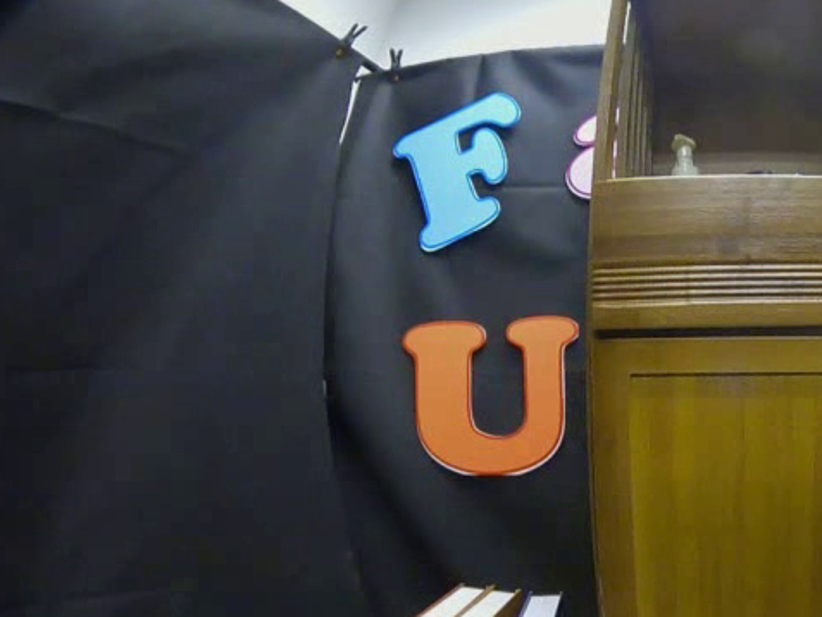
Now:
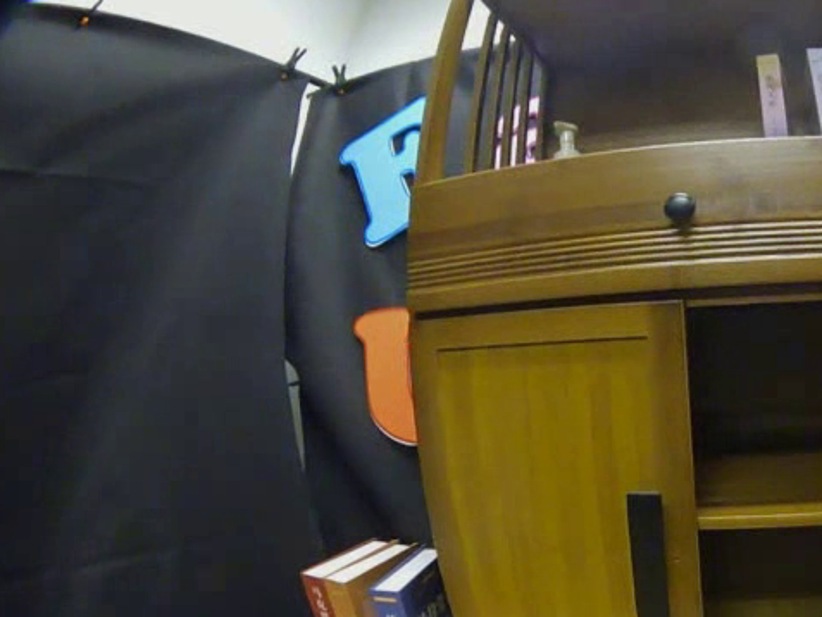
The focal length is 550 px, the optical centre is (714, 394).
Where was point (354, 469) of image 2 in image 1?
[398, 503]
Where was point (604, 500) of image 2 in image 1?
[819, 542]
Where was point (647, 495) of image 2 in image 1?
out of view
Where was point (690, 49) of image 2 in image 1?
[805, 78]
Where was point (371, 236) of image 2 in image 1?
[428, 240]
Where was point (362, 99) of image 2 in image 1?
[420, 89]
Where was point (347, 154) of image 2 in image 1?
[402, 146]
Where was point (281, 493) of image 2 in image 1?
[312, 526]
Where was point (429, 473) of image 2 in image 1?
[605, 510]
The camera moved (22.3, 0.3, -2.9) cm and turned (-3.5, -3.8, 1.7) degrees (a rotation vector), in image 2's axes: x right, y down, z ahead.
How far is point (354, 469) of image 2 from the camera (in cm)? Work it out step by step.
Match in image 1: (398, 503)
Lens distortion: too large to triangulate
Depth by eye ≈ 93.1 cm
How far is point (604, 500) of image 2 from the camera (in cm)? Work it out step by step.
Match in image 1: (819, 542)
Lens distortion: too large to triangulate
Depth by eye ≈ 48.2 cm
